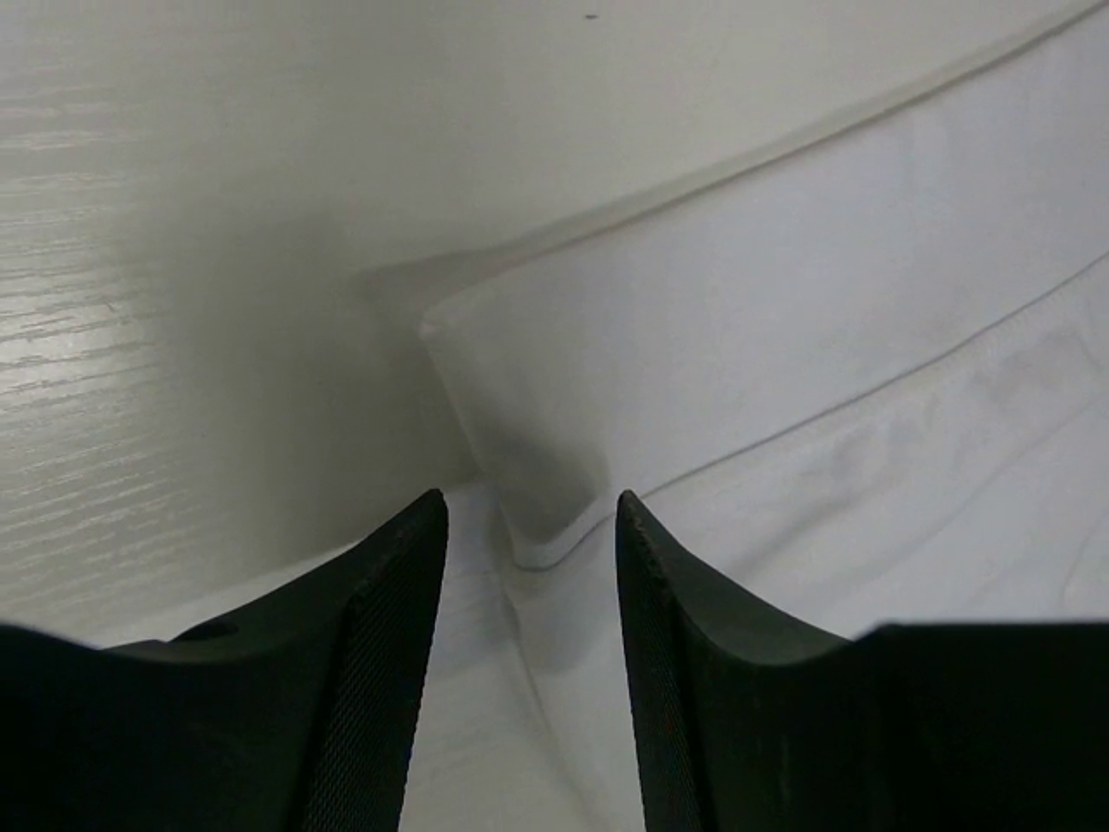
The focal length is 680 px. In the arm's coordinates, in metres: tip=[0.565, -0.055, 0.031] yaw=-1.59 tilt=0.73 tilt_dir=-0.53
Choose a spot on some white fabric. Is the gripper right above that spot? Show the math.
White fabric: pixel (837, 359)
Spot straight below the gripper: (506, 479)
Gap right in the image ≈ 0.100 m
Gap up in the image ≈ 0.023 m
Image right, in the arm's axes = (cos(yaw), sin(yaw)) = (cos(-1.59), sin(-1.59)) = (-0.019, -1.000)
Image up, in the arm's axes = (-sin(yaw), cos(yaw)) = (1.000, -0.019)
Move = gap right · image right + gap up · image up = 0.100 · (-0.019, -1.000) + 0.023 · (1.000, -0.019) = (0.021, -0.100) m
Target = tip + move = (0.565, -0.055) + (0.021, -0.100) = (0.586, -0.155) m
Length of the move = √(0.021² + (-0.100)²) = 0.102 m
Lined up (within 0.02 m)? 0.102 ≥ 0.02, so no
